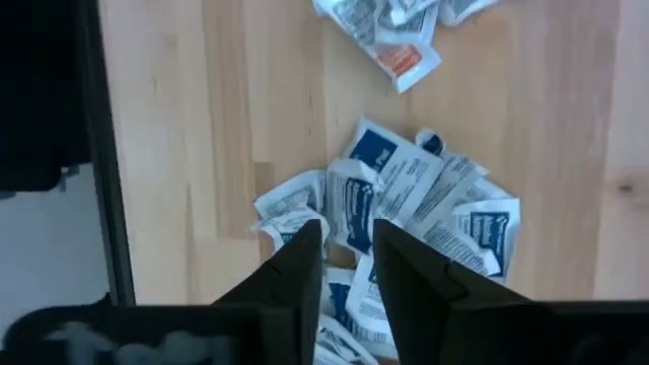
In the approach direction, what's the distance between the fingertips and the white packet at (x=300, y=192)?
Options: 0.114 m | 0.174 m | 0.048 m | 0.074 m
0.074 m
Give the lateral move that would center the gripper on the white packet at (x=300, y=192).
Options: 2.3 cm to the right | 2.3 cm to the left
2.3 cm to the left
